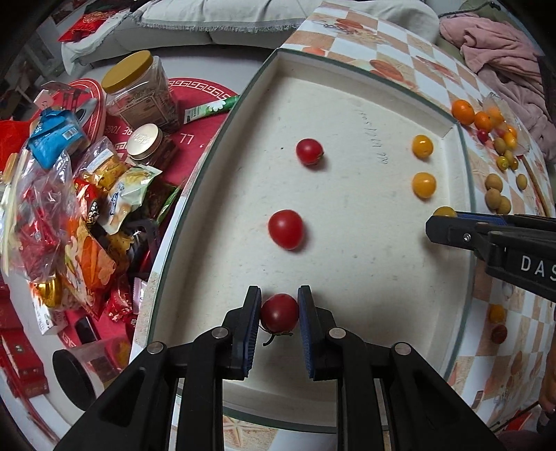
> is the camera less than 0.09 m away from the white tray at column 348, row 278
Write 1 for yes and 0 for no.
0
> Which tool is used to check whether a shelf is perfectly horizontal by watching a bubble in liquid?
A spirit level is used to check that a shelf is horizontal.
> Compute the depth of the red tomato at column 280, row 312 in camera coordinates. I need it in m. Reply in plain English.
Judging by eye, the red tomato at column 280, row 312 is 0.113 m from the camera.
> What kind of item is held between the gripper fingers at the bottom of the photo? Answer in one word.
Tomato
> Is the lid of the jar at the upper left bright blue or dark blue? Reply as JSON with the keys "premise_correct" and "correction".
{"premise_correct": false, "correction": "The jar's lid is not blue; it is a golden tan colour."}
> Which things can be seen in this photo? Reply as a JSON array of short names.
["white tray with a dark green rim", "red tomatoes", "orange-yellow tomatoes", "black gripper fingers", "jar with a golden lid", "snack packets", "checked tablecloth", "pink cloth"]
